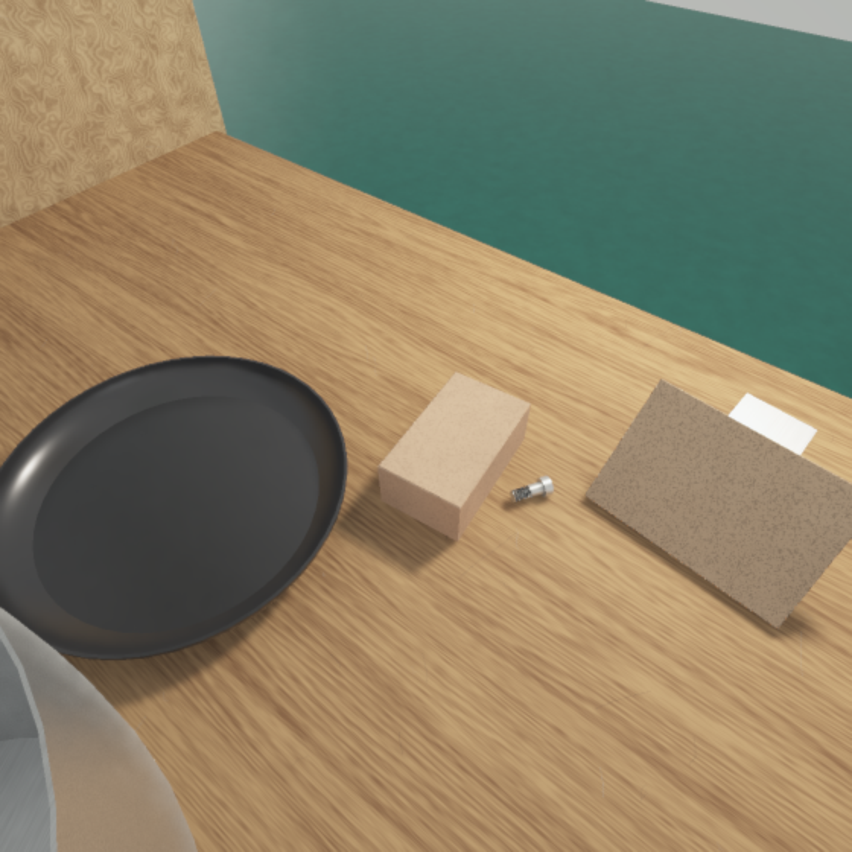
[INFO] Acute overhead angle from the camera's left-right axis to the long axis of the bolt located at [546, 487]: 20 deg
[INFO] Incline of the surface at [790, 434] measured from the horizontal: 0 deg
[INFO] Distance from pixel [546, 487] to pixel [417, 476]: 0.083m
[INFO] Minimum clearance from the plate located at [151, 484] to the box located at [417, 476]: 0.019m
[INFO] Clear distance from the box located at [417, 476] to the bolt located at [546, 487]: 0.012m
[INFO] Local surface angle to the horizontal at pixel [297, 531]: 1 deg
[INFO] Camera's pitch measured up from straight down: 40 deg
